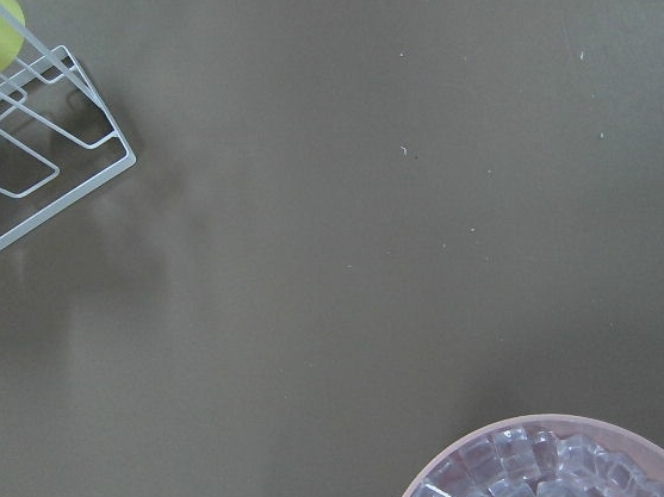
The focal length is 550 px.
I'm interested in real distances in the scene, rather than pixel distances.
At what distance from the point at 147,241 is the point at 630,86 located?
40.8cm

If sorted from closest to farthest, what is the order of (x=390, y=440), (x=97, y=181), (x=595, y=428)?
1. (x=595, y=428)
2. (x=390, y=440)
3. (x=97, y=181)

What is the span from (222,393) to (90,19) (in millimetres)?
360

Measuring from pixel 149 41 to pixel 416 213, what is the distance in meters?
0.285

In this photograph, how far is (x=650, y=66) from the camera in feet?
1.451

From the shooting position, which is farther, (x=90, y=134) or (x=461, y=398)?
(x=90, y=134)

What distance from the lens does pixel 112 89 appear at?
0.492 metres

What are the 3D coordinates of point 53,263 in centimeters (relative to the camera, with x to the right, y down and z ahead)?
(-22.8, 1.3, 45.8)

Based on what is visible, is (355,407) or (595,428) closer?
(595,428)

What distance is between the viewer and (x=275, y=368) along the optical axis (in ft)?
1.370

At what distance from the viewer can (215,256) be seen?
44.5 cm

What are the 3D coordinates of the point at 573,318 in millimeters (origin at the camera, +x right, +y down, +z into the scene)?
(177, 52, 402)

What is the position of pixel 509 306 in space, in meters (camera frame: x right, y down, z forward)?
(0.132, 0.043, 0.409)

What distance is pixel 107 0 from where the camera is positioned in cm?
51.6

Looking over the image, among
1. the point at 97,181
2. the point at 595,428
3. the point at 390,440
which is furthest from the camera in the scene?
the point at 97,181

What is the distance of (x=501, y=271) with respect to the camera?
41.6 cm

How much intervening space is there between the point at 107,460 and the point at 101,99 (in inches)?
11.83

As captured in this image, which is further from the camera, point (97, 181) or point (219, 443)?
point (97, 181)

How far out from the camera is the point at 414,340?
41.1 centimetres

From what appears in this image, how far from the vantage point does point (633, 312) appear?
0.398 metres

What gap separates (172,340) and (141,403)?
0.052 m

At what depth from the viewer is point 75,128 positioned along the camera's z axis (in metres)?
0.482

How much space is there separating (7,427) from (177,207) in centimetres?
21.3
